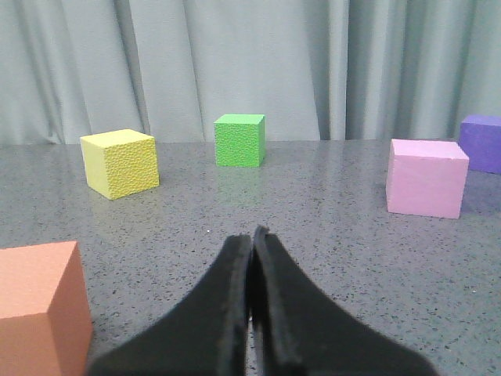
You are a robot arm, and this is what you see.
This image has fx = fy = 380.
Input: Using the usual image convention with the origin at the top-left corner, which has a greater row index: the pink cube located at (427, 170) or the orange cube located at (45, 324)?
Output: the orange cube
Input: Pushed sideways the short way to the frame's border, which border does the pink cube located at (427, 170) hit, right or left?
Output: right
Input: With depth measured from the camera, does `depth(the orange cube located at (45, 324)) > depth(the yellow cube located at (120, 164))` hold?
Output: no
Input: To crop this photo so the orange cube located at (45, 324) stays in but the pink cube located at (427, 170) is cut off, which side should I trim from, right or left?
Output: right
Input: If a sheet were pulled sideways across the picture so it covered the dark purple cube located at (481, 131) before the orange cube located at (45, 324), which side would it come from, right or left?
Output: right
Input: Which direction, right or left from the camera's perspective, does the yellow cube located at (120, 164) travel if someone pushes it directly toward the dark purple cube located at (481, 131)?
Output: right
